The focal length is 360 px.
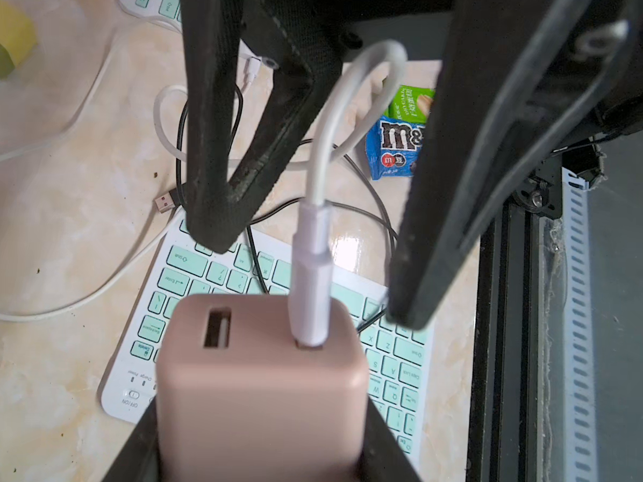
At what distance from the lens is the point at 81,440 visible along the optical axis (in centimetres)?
22.0

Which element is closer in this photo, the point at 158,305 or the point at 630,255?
the point at 158,305

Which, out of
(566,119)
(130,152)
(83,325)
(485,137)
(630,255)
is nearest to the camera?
(485,137)

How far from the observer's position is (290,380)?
0.067 metres

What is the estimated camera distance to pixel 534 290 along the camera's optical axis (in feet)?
1.392

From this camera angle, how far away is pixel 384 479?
0.073 m

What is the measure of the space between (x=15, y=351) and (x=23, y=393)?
0.025 m

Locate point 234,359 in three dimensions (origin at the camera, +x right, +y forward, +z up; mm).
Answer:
(-16, 66, -20)

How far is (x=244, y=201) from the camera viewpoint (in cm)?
9.6

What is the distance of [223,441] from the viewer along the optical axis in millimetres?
68

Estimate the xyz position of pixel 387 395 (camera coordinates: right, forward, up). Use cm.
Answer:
(5.0, 32.6, -11.8)

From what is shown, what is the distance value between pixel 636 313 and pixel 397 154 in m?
0.335

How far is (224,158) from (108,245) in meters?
0.213

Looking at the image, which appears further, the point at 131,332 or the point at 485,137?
the point at 131,332

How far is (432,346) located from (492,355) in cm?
6.6

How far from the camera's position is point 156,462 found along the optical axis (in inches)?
2.79

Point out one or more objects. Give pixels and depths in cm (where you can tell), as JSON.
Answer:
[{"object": "pink charger block", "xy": [258, 362], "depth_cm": 6.7}, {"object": "white cord", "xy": [312, 256]}]

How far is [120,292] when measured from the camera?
24.5 cm
